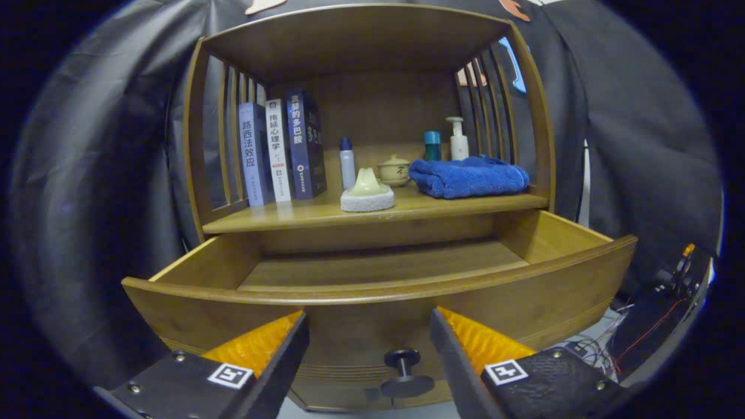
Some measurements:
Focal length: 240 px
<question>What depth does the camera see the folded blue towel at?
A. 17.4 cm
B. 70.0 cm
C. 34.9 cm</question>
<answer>C</answer>
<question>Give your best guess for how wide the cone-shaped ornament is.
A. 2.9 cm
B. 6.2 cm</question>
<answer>B</answer>
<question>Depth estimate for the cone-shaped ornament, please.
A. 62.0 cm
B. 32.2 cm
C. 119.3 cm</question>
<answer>B</answer>
